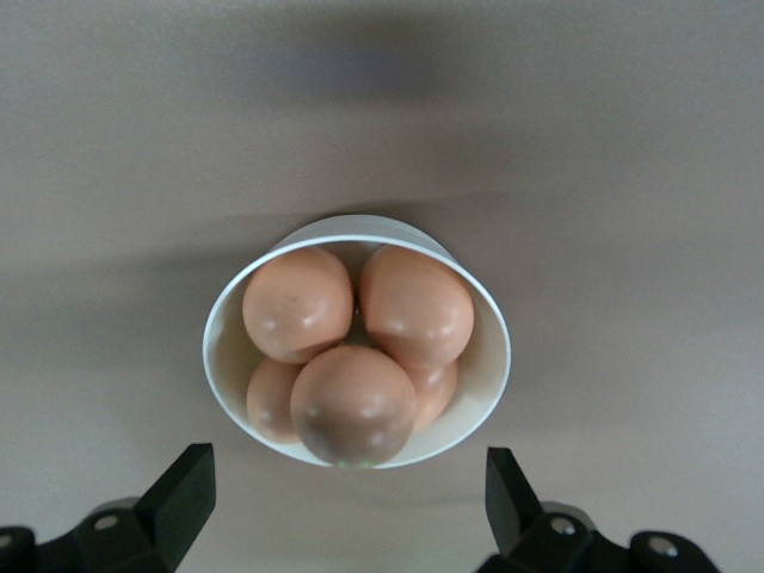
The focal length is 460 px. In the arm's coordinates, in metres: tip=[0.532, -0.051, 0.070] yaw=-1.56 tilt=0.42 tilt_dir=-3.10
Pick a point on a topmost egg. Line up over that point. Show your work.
Topmost egg: at (353, 404)
Going straight down, the gripper lands at: (354, 455)
Offset right in the image ≈ 0.000 m
Offset up in the image ≈ 0.020 m
Image right, in the arm's axes = (cos(yaw), sin(yaw)) = (cos(-1.56), sin(-1.56)) = (0.011, -1.000)
Image up, in the arm's axes = (-sin(yaw), cos(yaw)) = (1.000, 0.011)
Move = offset right * image right + offset up * image up = 0.000 * (0.011, -1.000) + 0.020 * (1.000, 0.011) = (0.020, 0.000) m
New position = tip + move = (0.532, -0.051) + (0.020, 0.000) = (0.552, -0.051) m
Length of the move = sqrt(0.020^2 + 0.000^2) = 0.02000 m
Lined up to begin with (within 0.02 m)? 0.02000 >= 0.02, so no
